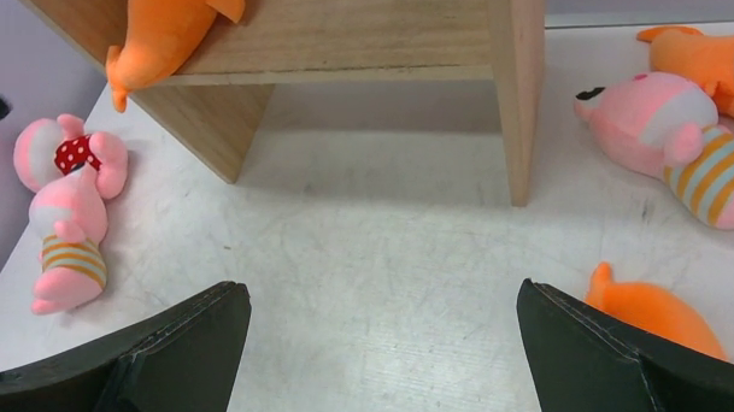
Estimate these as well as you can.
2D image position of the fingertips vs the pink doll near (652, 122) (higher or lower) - lower
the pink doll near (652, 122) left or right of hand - right
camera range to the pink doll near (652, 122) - 0.42 m
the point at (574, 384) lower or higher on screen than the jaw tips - lower
